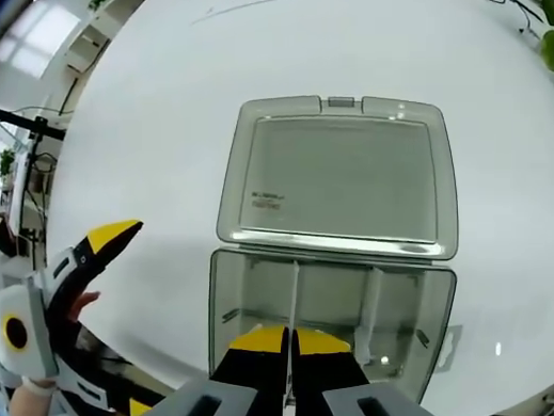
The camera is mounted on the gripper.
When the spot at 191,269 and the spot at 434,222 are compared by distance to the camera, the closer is the spot at 434,222.
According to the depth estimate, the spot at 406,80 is 17 cm from the camera.
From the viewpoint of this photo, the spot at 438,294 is 11 cm away.
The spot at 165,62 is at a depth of 28 cm.
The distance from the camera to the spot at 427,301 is 13 cm.
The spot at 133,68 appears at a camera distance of 32 cm.
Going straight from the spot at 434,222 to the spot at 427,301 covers 6 cm.
